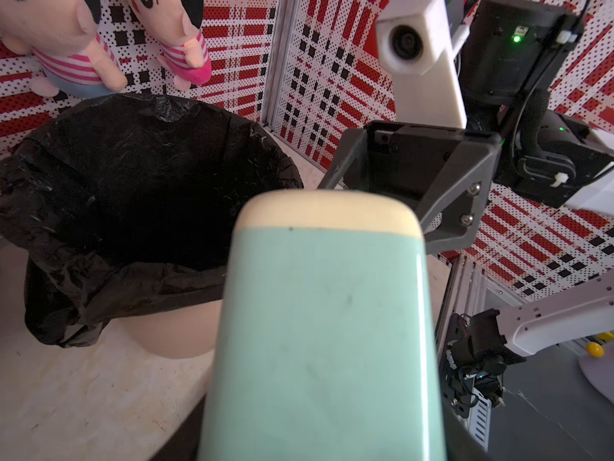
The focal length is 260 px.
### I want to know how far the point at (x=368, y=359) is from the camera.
55 millimetres

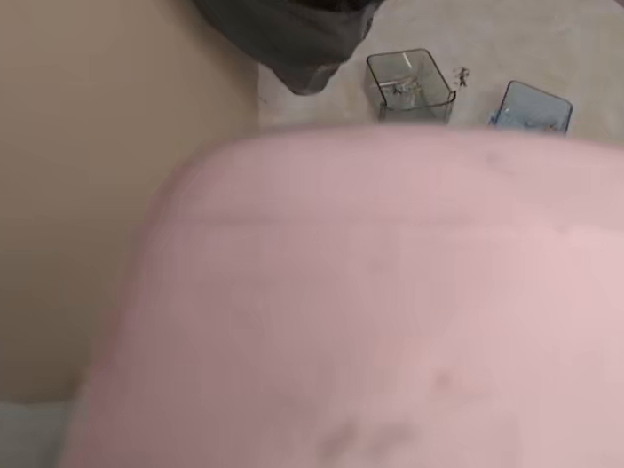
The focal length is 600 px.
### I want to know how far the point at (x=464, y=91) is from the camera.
454 millimetres

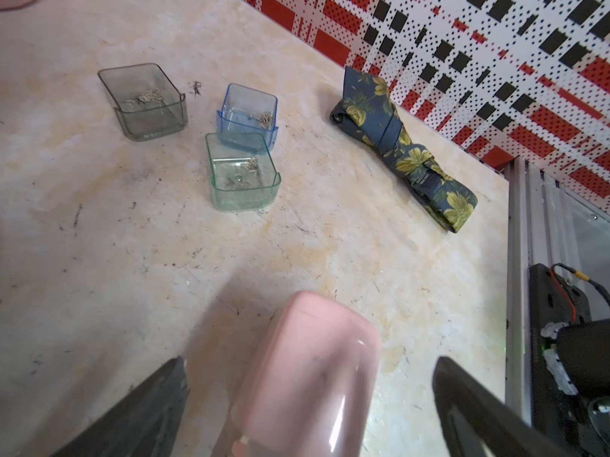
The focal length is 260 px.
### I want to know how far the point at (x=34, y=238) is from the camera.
173 millimetres

